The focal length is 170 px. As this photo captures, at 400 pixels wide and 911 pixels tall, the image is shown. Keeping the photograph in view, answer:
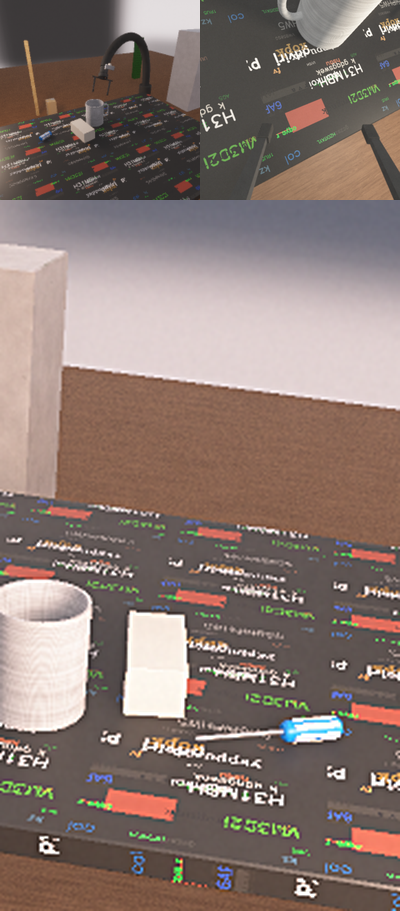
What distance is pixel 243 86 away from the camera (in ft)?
0.725

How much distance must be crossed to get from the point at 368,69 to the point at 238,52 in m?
0.203

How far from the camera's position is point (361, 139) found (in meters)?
1.166

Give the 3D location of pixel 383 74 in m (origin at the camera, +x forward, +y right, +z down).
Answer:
(0.278, 0.144, -0.045)

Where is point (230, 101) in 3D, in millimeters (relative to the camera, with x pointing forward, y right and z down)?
(214, -86, 2)

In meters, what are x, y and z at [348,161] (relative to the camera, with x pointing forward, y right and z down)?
(1.114, 0.333, 0.419)

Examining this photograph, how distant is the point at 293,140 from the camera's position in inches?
8.75

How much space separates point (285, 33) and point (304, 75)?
0.231ft

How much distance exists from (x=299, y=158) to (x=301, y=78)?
0.111 metres

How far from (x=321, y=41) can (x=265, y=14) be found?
9.3 centimetres

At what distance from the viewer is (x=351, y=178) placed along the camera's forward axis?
1095 millimetres

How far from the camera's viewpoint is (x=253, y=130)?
0.700 feet

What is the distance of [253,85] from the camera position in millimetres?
224

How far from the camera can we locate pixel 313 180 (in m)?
1.037

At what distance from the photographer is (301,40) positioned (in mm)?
253

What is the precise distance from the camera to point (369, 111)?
25.7cm
